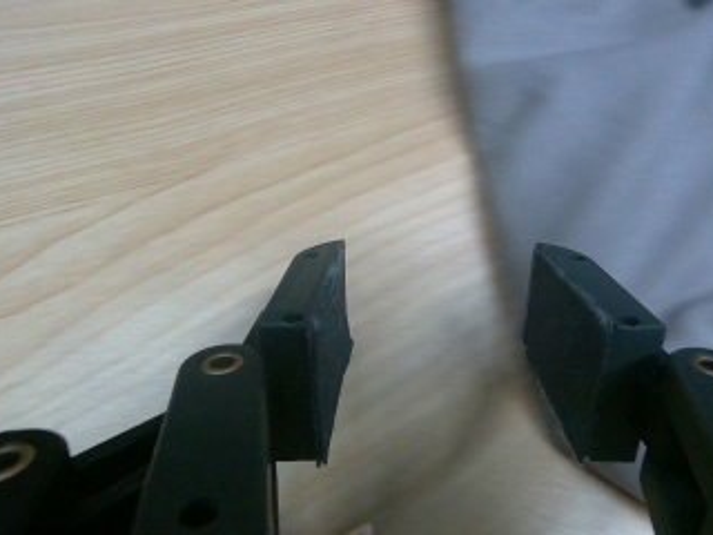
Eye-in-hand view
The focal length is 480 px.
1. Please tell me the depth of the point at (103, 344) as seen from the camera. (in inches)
I'd estimate 4.4 inches.
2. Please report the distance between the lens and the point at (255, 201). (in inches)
Estimated at 5.3 inches.
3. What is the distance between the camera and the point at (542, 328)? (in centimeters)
About 9.0 centimeters.
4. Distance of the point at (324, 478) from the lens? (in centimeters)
Approximately 9.9 centimeters.
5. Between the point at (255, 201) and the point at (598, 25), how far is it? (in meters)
approx 0.153 meters
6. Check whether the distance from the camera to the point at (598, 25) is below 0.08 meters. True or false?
False.
